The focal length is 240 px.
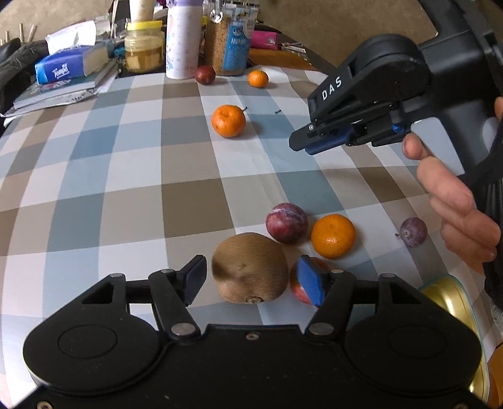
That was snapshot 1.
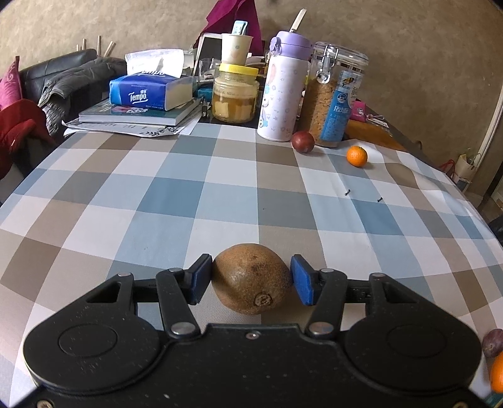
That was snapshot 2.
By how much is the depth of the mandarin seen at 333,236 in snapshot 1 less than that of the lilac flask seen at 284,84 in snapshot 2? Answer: 0.14 m
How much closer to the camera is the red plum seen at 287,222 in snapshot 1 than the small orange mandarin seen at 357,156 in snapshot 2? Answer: 0.17 m
